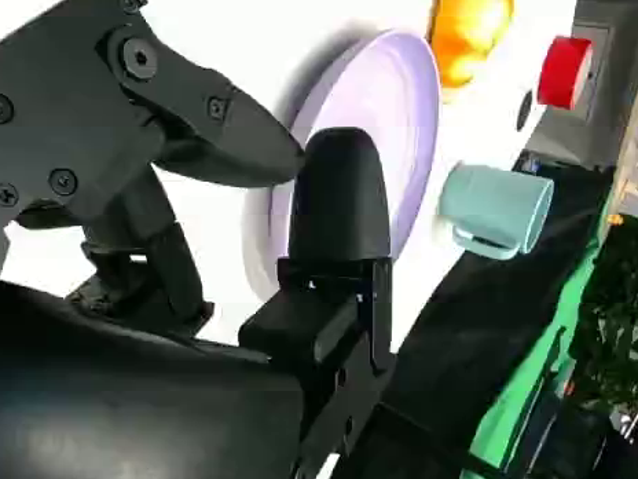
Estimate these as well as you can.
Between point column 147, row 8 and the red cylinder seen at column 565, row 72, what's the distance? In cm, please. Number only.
67.6
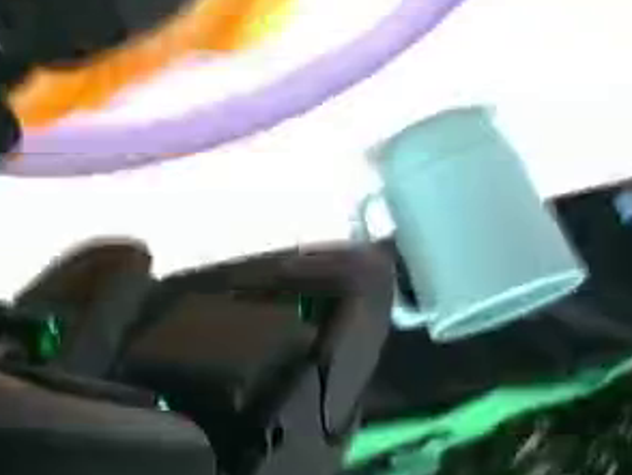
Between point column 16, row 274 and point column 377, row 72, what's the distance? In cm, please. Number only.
21.8
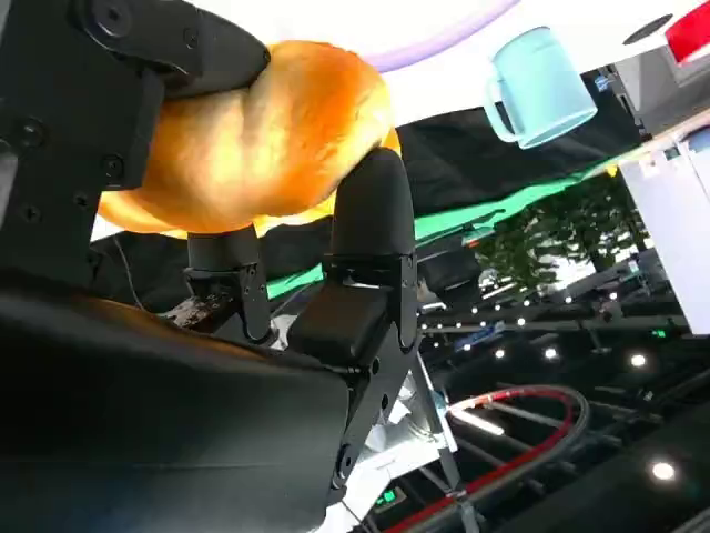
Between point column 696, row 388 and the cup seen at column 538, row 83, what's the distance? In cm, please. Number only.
457.8
